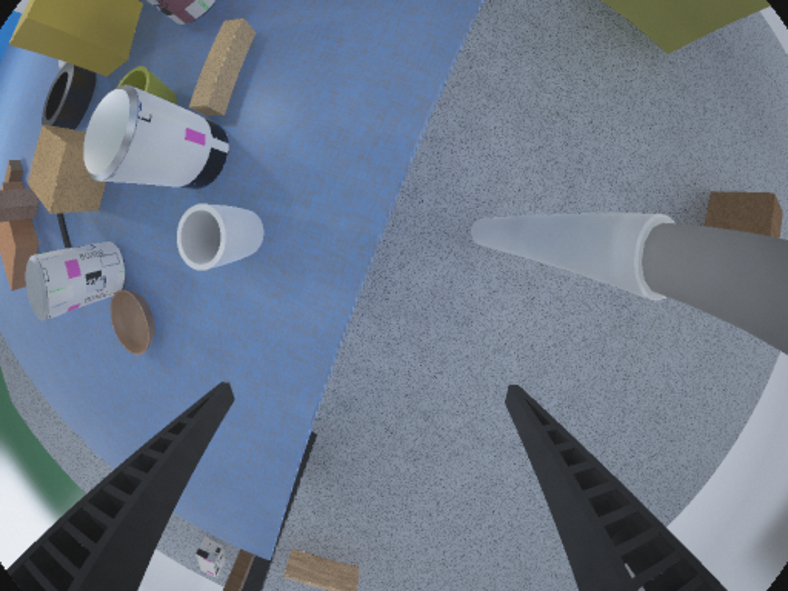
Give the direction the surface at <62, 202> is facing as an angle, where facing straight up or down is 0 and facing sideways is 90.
90 deg.
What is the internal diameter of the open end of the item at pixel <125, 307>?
0.08 meters.
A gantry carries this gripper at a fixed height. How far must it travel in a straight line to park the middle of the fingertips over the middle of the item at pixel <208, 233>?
0.14 meters.
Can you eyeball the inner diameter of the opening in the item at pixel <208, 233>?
0.04 meters.
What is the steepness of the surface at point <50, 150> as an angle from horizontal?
0 deg.
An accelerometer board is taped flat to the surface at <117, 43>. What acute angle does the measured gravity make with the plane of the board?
0 deg.
